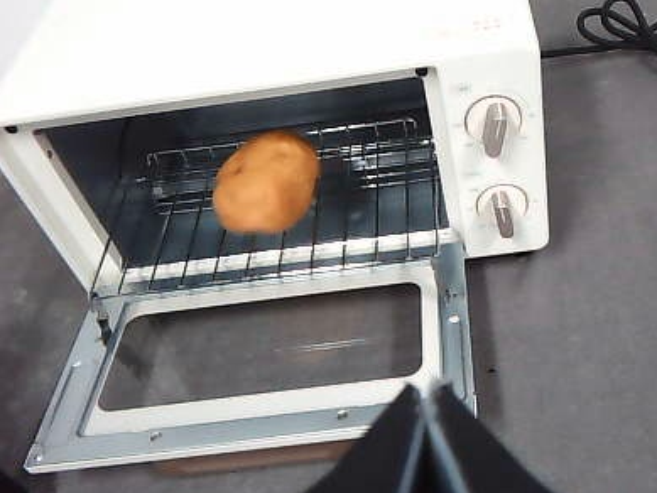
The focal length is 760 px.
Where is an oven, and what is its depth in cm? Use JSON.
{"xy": [222, 341], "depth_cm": 59.7}
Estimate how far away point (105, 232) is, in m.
0.554
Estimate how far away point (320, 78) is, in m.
0.467
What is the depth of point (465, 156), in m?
0.517
